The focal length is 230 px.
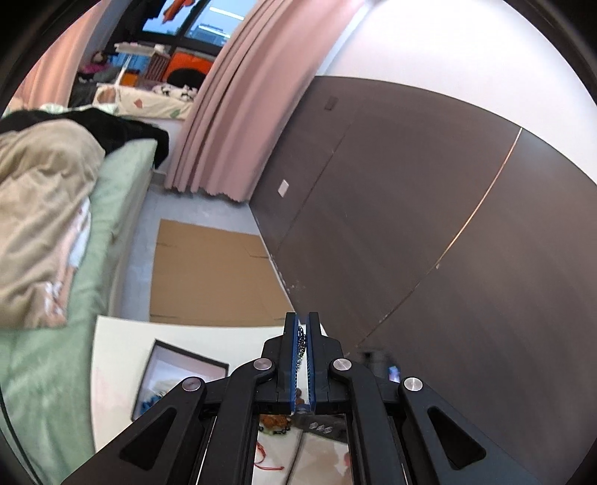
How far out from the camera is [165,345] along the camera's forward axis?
24.3 cm

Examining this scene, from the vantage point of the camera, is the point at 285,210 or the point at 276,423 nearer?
the point at 276,423

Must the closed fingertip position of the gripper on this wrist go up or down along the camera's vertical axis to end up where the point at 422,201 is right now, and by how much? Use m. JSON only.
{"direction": "up", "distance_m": 0.225}

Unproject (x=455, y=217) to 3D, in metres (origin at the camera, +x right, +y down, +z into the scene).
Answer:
(0.465, -0.125, 0.566)

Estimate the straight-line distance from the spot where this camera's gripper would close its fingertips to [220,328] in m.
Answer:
0.286

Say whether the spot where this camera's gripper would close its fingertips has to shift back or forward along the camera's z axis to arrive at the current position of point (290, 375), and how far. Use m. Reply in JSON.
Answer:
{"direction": "back", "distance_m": 0.056}

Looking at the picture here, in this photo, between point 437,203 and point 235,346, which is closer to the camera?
point 235,346

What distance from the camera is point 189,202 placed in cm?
144.6

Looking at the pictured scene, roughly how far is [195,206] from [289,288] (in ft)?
2.853

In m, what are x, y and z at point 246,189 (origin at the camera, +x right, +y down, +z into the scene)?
(-0.404, -0.522, 1.629)

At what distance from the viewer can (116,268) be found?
1.622ft

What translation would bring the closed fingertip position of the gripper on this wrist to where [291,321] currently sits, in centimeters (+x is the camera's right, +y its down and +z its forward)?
(-0.4, -0.4, -2.0)

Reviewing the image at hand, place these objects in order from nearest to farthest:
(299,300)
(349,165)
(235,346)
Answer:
(235,346) < (349,165) < (299,300)

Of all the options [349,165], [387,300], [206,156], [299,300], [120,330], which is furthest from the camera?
[206,156]

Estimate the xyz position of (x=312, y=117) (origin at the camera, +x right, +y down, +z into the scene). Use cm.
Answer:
(7.4, -89.2, 124.7)

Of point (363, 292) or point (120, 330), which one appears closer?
point (120, 330)

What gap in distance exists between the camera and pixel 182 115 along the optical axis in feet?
3.793

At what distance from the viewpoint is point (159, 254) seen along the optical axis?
0.969m

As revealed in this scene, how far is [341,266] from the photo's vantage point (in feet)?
3.055

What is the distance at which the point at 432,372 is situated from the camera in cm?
55.0

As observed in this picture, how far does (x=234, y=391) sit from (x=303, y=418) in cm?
17.7

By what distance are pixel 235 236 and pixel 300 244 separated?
0.477 m

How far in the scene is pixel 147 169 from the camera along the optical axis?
0.833 meters

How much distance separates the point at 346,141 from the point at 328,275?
0.645 metres

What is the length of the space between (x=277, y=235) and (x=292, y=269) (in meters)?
0.277

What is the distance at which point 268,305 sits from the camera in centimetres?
109.2

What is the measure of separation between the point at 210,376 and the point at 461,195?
30.13 inches
